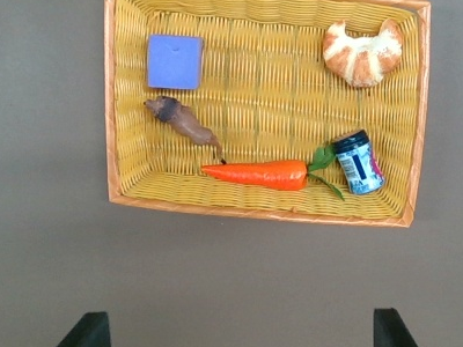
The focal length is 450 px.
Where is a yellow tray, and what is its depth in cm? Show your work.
Position in the image: (272, 102)
Edges: (105, 89), (425, 114)
Size in the image = sqrt((425 - 105)**2 + (114 - 89)**2) = 321 px
Real size ~ 39.6 cm
Distance from the camera = focal length * real size / size in the image = 450 * 39.6 / 321 = 55.5 cm
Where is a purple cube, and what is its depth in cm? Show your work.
Position in the image: (174, 56)
Edges: (172, 89), (175, 35)
Size in the image = sqrt((175 - 172)**2 + (89 - 35)**2) = 54 px
Real size ~ 6.4 cm
Distance from the camera = focal length * real size / size in the image = 450 * 6.4 / 54 = 53.3 cm
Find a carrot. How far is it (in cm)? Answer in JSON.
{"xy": [287, 174], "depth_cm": 59.5}
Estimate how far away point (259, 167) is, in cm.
60.6
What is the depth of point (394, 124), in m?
0.604
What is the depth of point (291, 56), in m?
0.605
